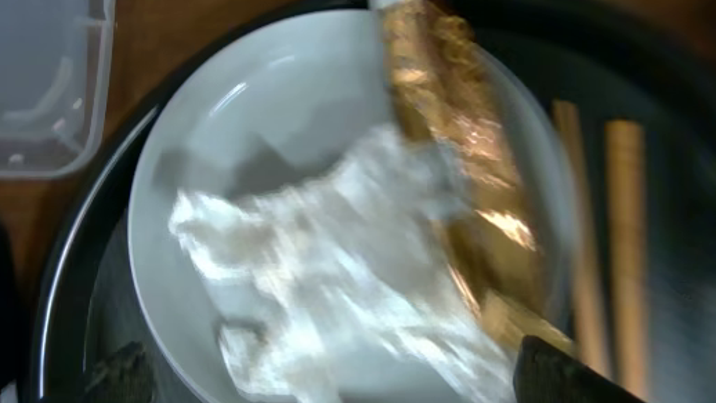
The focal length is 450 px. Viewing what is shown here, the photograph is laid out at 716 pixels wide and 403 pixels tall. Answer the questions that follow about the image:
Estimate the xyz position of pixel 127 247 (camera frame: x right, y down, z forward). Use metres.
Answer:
(-0.104, 0.021, 0.197)

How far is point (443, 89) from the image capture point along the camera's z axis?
0.554 feet

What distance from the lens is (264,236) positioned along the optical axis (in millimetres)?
173

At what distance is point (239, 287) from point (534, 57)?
171mm

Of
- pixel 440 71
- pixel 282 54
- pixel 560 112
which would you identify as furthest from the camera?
pixel 560 112

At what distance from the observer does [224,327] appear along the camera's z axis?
202mm

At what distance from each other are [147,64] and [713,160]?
268mm

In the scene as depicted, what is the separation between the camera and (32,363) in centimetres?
18.5

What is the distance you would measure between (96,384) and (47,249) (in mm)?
162

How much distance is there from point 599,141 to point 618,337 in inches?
3.68

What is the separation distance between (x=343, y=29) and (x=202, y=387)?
6.38 inches

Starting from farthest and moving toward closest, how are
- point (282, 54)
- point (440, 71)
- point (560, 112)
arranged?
point (560, 112) → point (282, 54) → point (440, 71)

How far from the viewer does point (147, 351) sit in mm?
203

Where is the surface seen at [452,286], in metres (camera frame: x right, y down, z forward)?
(0.038, 0.034, 0.182)

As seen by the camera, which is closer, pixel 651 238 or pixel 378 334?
pixel 378 334

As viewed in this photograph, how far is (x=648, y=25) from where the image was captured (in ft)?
0.647

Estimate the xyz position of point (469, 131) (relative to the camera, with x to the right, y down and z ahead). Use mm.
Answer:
(43, -27, 174)

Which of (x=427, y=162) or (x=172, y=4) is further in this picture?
(x=172, y=4)

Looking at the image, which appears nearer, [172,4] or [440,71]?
[440,71]

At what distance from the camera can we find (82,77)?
7.55 inches

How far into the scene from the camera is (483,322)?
0.594 feet

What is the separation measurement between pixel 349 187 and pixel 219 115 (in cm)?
6.6

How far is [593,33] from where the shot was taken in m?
0.200
